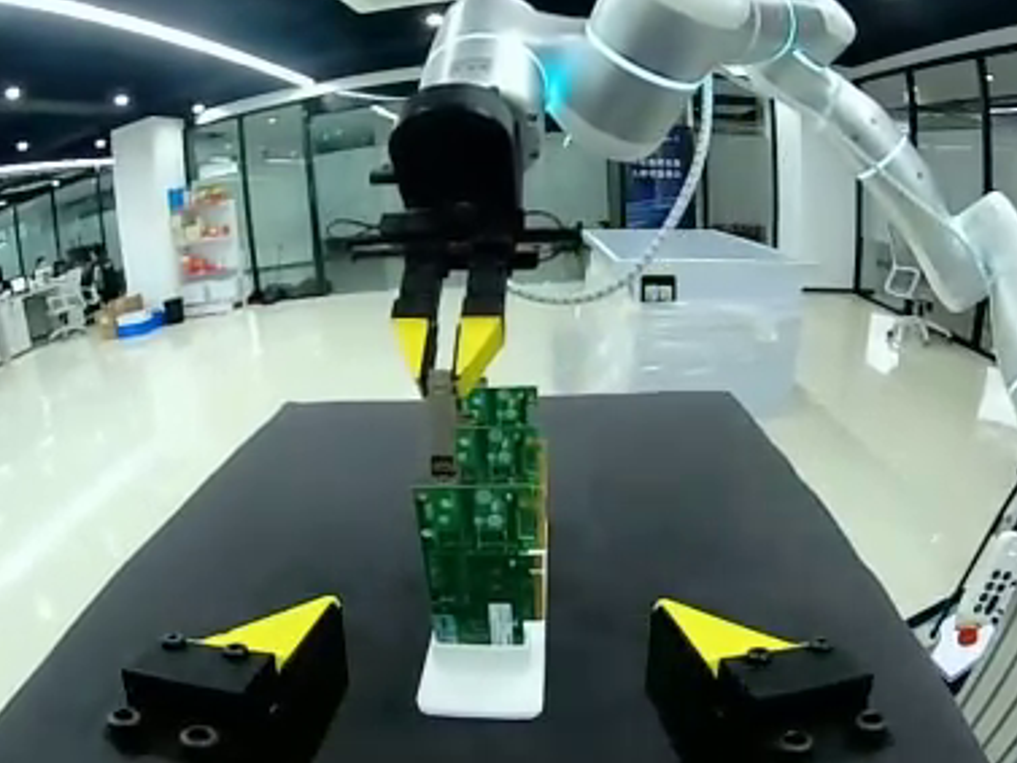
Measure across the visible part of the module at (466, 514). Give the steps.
True span ~ 6.9 cm
Opposite edges: (416, 514), (543, 514)
Span in the image = 543 - 416 = 127 px
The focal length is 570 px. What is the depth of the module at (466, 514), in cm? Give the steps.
Distance = focal length * true span / span in the image = 570 * 6.9 / 127 = 31.0 cm
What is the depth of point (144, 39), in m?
3.067
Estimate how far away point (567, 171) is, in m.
4.997
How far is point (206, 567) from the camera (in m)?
0.456
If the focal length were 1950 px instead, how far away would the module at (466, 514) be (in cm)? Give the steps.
Distance = focal length * true span / span in the image = 1950 * 6.9 / 127 = 105.9 cm
